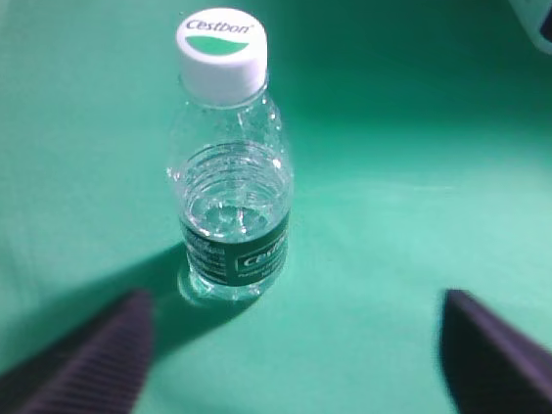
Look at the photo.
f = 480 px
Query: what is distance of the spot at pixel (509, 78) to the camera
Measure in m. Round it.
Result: Approximately 0.42 m.
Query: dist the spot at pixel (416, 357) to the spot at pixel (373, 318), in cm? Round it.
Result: About 20 cm.
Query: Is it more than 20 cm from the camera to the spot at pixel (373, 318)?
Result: yep
